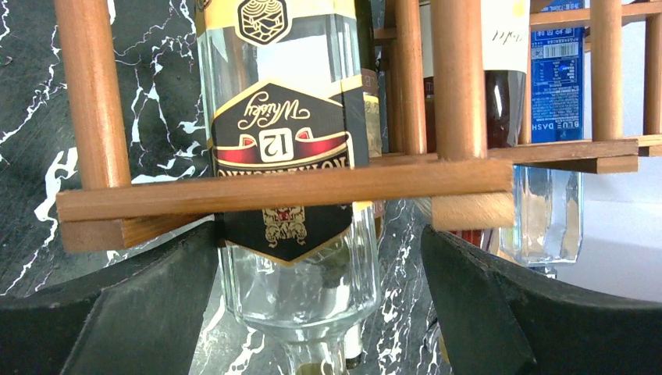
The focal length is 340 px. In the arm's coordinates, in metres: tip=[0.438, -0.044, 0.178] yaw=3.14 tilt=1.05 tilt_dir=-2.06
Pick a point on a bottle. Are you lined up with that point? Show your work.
Bottle: at (279, 44)
Where the gripper would land, going straight down: (319, 230)
Offset right in the image ~ -0.029 m
Offset up in the image ~ 0.070 m
Image right, in the arm's axes = (cos(yaw), sin(yaw)) = (cos(3.14), sin(3.14)) = (-1.000, 0.002)
Image up, in the arm's axes = (-sin(yaw), cos(yaw)) = (-0.002, -1.000)
Move = offset right * image right + offset up * image up = -0.029 * (-1.000, 0.002) + 0.070 * (-0.002, -1.000) = (0.029, -0.070) m
Target = tip + move = (0.438, -0.044) + (0.029, -0.070) = (0.467, -0.114) m
Distance to move = sqrt(0.029**2 + (-0.070)**2) = 0.076 m
Lined up (within 0.02 m)? 0.076 >= 0.02, so no
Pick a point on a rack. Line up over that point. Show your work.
Rack: at (115, 214)
Where the gripper would land, going straight down: (319, 230)
Offset right in the image ~ -0.079 m
Offset up in the image ~ 0.011 m
Image right, in the arm's axes = (cos(yaw), sin(yaw)) = (cos(3.14), sin(3.14)) = (-1.000, 0.002)
Image up, in the arm's axes = (-sin(yaw), cos(yaw)) = (-0.002, -1.000)
Move = offset right * image right + offset up * image up = -0.079 * (-1.000, 0.002) + 0.011 * (-0.002, -1.000) = (0.079, -0.011) m
Target = tip + move = (0.438, -0.044) + (0.079, -0.011) = (0.517, -0.055) m
Distance to move = sqrt(0.079**2 + (-0.011)**2) = 0.080 m
Lined up to begin with (within 0.02 m)? 0.080 >= 0.02, so no
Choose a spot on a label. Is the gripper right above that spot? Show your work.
Label: at (557, 44)
Where the gripper would land, going straight down: (319, 230)
Offset right in the image ~ 0.268 m
Offset up in the image ~ 0.153 m
Image right, in the arm's axes = (cos(yaw), sin(yaw)) = (cos(3.14), sin(3.14)) = (-1.000, 0.002)
Image up, in the arm's axes = (-sin(yaw), cos(yaw)) = (-0.002, -1.000)
Move = offset right * image right + offset up * image up = 0.268 * (-1.000, 0.002) + 0.153 * (-0.002, -1.000) = (-0.268, -0.152) m
Target = tip + move = (0.438, -0.044) + (-0.268, -0.152) = (0.170, -0.196) m
Distance to move = sqrt((-0.268)**2 + (-0.152)**2) = 0.308 m
Lined up (within 0.02 m)? 0.308 >= 0.02, so no
